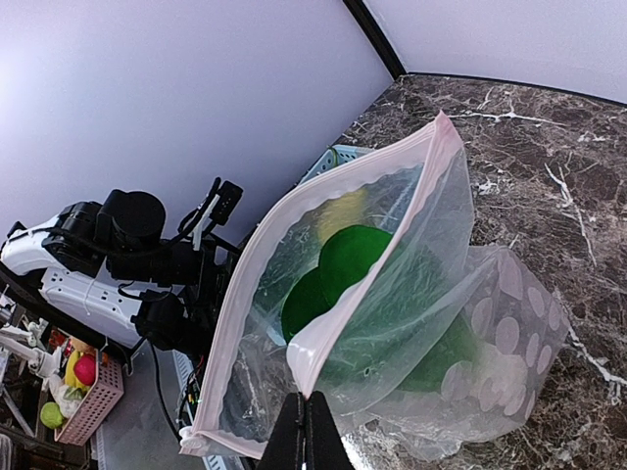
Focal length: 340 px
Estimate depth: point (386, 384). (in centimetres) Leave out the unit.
13.9
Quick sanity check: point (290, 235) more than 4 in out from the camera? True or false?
true
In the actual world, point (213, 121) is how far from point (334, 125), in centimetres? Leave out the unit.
29.4
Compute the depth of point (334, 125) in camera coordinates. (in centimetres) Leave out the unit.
78.0
